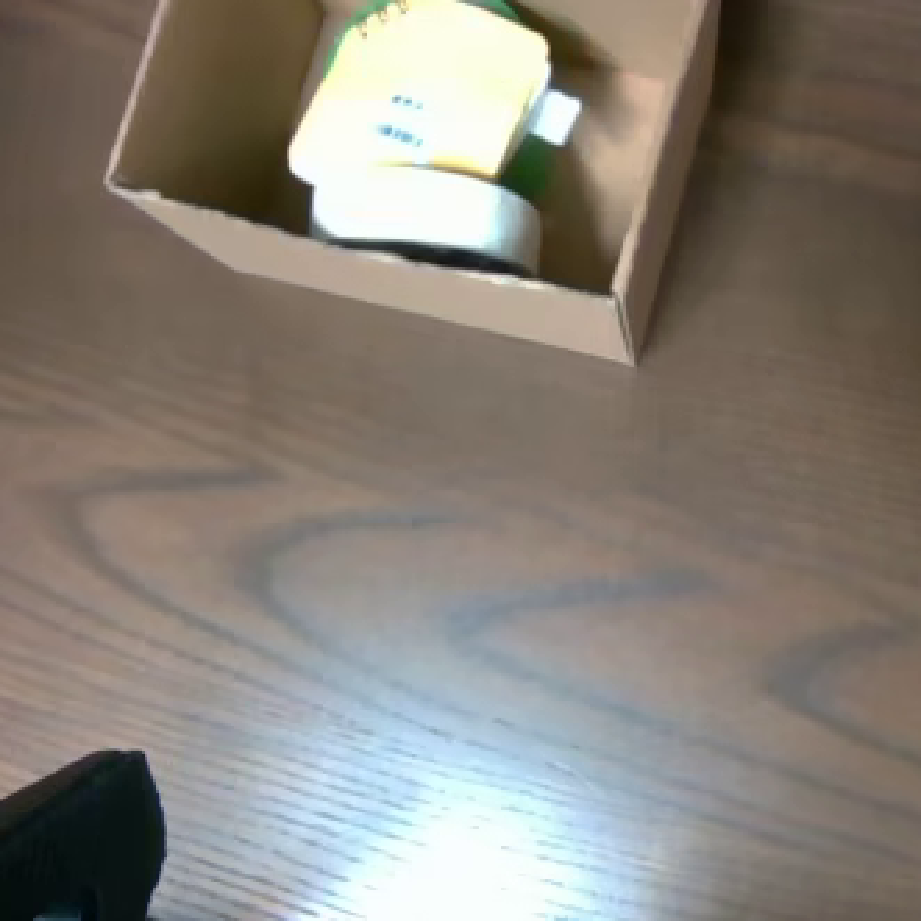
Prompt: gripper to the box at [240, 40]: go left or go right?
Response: Left.

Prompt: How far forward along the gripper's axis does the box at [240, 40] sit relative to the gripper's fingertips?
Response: 33.2 cm.

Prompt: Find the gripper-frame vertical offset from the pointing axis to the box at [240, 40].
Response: Up by 8.5 cm.

